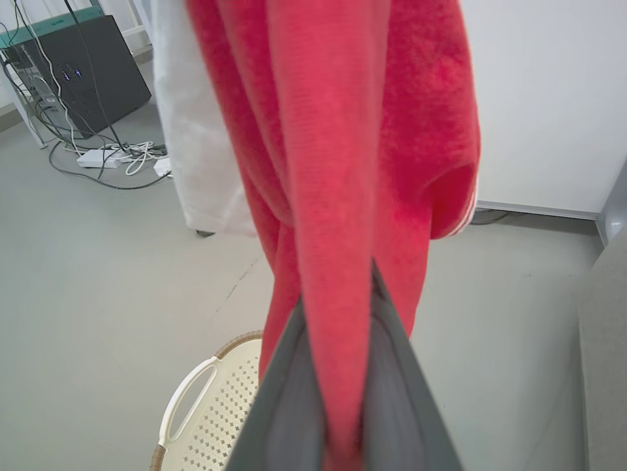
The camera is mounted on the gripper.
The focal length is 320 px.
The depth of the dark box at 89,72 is 162.6 cm.
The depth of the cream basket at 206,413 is 44.1 cm.
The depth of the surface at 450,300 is 60.5 cm.
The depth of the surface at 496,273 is 63.0 cm.
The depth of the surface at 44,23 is 137.7 cm.
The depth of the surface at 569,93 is 47.4 cm.
